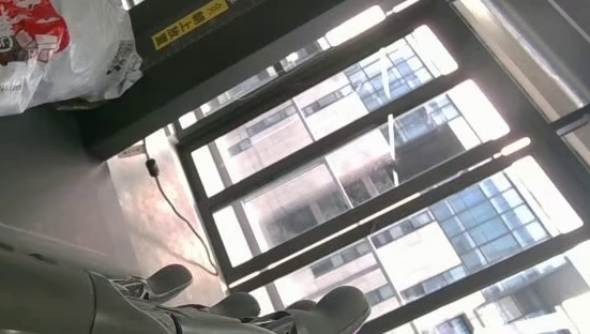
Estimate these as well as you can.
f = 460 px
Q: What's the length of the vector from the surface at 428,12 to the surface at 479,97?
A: 2.4 ft
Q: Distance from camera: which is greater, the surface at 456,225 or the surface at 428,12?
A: the surface at 428,12
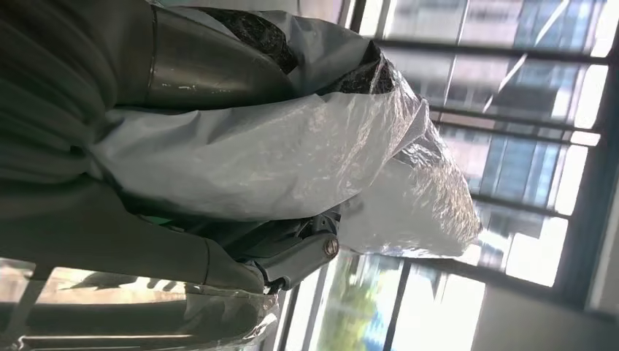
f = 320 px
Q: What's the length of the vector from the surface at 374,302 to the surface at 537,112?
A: 6.4 ft
